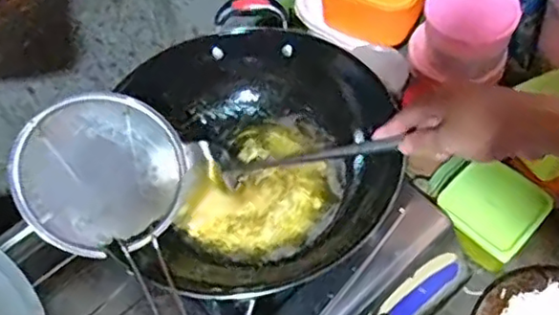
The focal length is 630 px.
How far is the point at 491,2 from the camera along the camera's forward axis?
0.77 m

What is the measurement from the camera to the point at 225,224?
0.66 meters

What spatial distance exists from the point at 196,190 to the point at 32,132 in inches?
7.06

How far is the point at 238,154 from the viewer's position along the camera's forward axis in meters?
0.72

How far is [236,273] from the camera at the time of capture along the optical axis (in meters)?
0.63

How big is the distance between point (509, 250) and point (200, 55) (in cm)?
41.6

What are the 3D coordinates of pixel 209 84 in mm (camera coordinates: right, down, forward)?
(-80, -83, 722)

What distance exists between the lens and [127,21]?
2.620 ft

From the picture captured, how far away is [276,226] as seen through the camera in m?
0.65

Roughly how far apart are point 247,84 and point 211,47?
59 millimetres

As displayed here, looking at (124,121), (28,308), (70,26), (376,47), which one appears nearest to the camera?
(28,308)

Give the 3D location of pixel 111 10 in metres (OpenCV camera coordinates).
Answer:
(-0.205, -0.179, 0.771)

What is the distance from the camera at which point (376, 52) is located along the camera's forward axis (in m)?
0.83

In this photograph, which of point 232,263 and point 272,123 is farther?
point 272,123

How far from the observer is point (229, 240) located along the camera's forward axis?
648 mm

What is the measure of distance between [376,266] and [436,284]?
0.262ft

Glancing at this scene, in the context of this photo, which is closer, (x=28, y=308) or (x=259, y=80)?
(x=28, y=308)

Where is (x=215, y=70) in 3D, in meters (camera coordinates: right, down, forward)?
(-0.073, -0.099, 0.721)

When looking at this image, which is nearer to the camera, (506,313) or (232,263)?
(232,263)

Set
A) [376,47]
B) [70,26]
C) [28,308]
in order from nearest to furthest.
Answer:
[28,308] → [70,26] → [376,47]

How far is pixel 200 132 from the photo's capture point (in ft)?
2.37

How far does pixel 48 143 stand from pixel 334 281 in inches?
12.04
